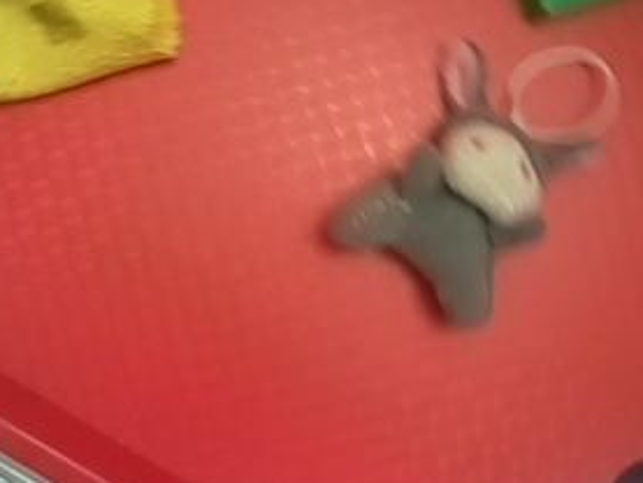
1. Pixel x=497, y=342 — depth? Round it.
28 cm.
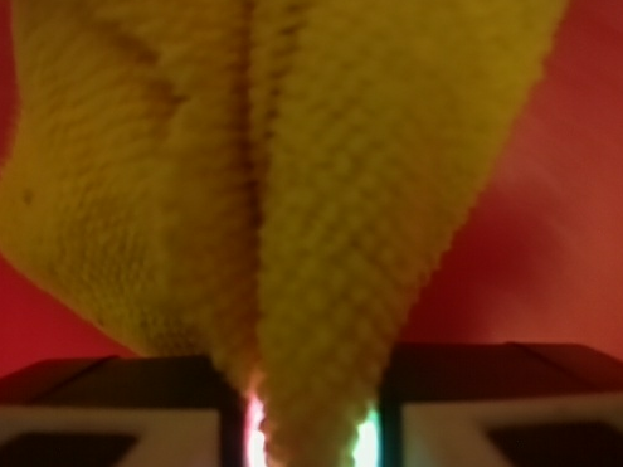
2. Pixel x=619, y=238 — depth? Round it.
8 cm.
